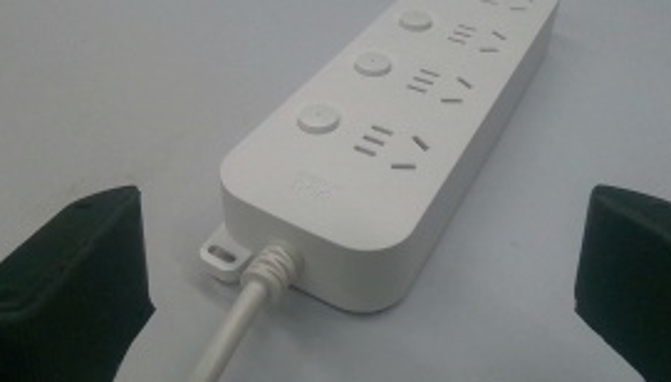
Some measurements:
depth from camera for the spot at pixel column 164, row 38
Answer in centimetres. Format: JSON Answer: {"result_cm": 29.4}
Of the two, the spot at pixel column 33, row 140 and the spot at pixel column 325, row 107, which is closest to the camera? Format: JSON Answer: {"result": "spot at pixel column 325, row 107"}
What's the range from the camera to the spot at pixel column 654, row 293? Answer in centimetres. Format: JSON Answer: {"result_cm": 8.4}
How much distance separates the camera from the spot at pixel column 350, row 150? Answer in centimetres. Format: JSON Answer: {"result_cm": 18.0}
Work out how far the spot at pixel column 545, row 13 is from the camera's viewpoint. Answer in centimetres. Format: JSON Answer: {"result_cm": 25.2}
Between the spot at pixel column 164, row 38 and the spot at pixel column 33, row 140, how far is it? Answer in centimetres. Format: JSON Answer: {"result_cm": 9.7}
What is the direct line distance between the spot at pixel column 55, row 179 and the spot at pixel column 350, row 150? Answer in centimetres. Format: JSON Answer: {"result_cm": 12.5}
